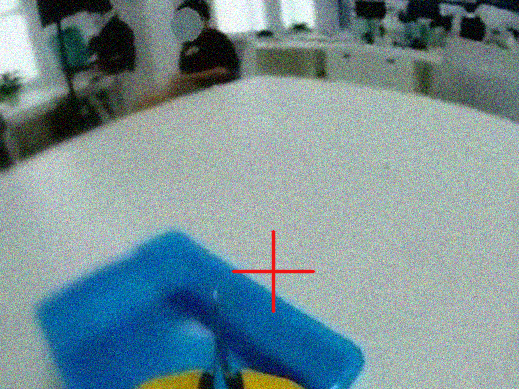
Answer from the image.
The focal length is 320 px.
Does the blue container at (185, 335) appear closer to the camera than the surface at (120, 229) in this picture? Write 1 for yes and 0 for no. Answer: 1
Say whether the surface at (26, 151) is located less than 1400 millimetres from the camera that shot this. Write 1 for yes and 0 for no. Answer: 0
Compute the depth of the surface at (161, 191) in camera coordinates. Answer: 408 millimetres.
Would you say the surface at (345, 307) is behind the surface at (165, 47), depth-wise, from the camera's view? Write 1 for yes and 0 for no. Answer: 0
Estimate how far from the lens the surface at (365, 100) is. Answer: 782 millimetres.
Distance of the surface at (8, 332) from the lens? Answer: 198 millimetres.
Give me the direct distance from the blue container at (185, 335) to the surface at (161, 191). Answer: 240 millimetres.
